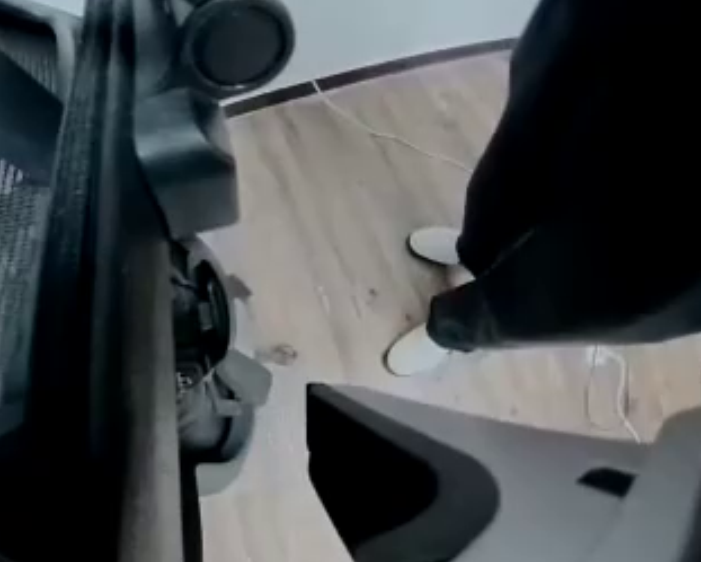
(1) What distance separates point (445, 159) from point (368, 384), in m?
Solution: around 0.875 m
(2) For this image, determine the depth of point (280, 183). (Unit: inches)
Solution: around 45.6 in
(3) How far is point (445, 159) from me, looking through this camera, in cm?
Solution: around 133.2 cm
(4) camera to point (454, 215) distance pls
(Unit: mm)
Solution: around 1264 mm
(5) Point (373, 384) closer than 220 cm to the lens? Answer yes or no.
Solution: yes
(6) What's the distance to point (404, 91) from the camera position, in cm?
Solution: around 139.7 cm
